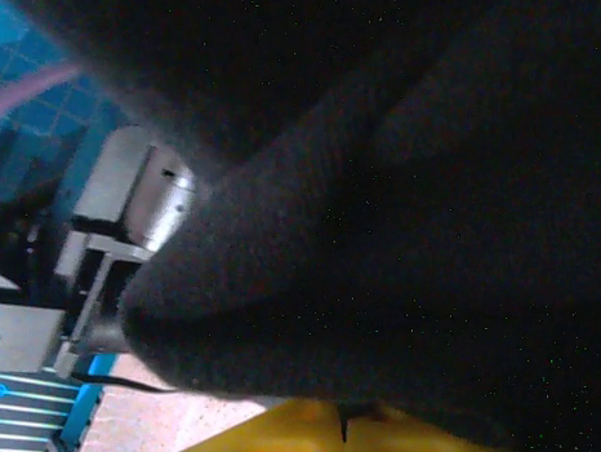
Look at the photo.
Please report the distance between the lens and pixel (298, 400). In inches, please. Roughly is fine. Return JSON. -> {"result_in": 3}
Is it the case that pixel (36, 291) is closer to the camera than pixel (324, 420)? Return JSON. -> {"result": false}
What's the distance to pixel (16, 274) from the camera position in inches? Roughly is fine. Return JSON. -> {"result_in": 9}
From this vantage point, how far off is pixel (99, 128) in inches? Roughly is fine. Return JSON. -> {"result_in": 9}
